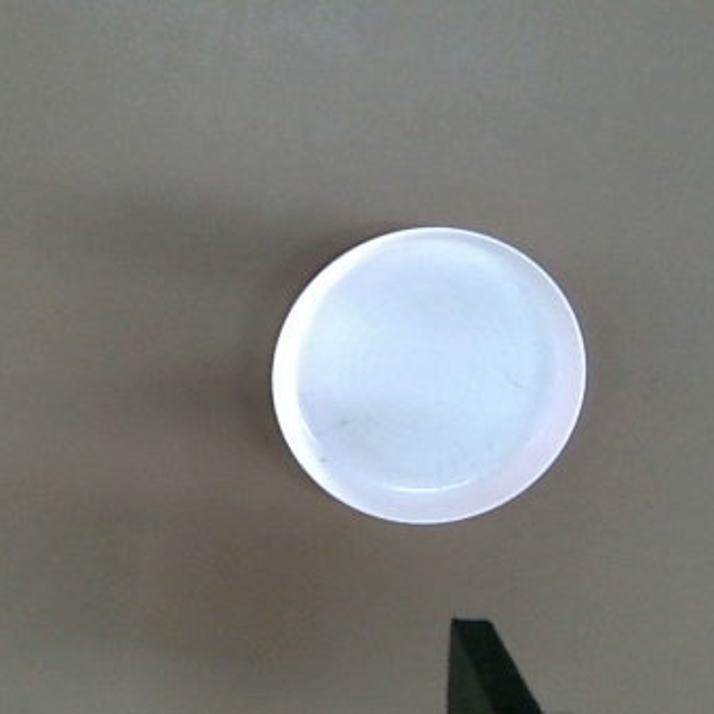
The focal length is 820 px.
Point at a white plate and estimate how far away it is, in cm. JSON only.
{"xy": [426, 380], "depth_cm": 49.9}
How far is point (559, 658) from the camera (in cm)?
55.2
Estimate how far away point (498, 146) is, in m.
0.467
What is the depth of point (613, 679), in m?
0.554
